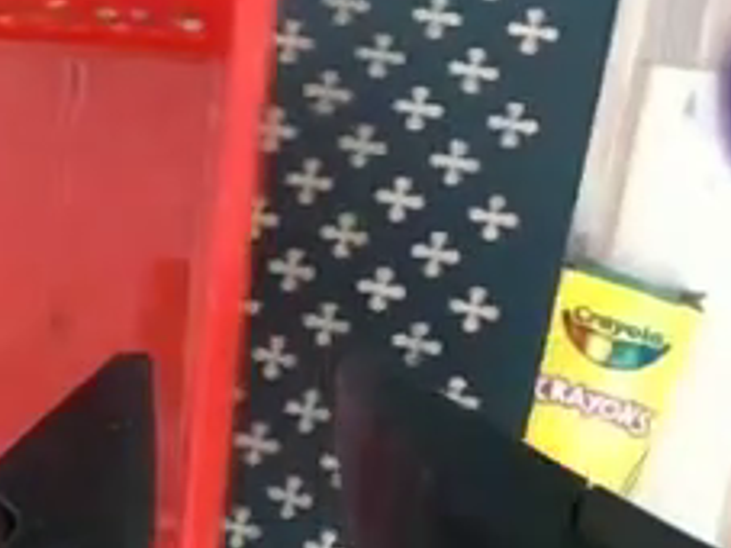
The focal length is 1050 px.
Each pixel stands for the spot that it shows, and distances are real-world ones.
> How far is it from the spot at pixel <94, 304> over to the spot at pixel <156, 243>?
Straight-line distance, the spot at pixel <94, 304> to the spot at pixel <156, 243>: 16 millimeters.
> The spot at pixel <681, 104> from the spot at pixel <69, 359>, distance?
The segment joining the spot at pixel <681, 104> and the spot at pixel <69, 359> has a length of 203 millimeters.
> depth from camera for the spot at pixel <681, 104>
From where the picture was taken, the spot at pixel <681, 104> is about 317 millimeters away.
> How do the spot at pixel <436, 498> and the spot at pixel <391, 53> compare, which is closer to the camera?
In this photo, of the spot at pixel <436, 498> and the spot at pixel <391, 53>, the one closer to the camera is the spot at pixel <436, 498>.
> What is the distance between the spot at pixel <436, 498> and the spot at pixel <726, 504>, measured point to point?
From the spot at pixel <436, 498> to the spot at pixel <726, 504> it is 266 millimeters.
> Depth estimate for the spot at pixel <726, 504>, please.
From the lens, the spot at pixel <726, 504> is about 323 millimeters away.
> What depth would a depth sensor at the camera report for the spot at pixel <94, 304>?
The z-distance from the camera to the spot at pixel <94, 304> is 186 millimeters.
